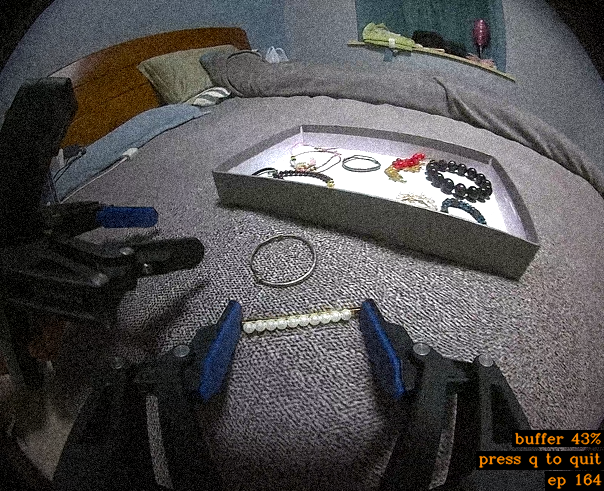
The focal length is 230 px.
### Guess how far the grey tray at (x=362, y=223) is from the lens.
6 in

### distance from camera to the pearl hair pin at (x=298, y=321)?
5 in

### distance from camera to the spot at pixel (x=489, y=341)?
4 in

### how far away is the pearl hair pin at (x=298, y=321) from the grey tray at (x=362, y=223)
3 in

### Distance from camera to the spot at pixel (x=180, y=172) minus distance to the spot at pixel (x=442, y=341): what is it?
9 in

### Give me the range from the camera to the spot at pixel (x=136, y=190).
12 in

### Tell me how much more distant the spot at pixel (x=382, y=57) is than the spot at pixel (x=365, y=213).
53 in

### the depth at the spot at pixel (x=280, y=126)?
17 in

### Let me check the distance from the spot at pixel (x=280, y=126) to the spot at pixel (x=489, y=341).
19 in

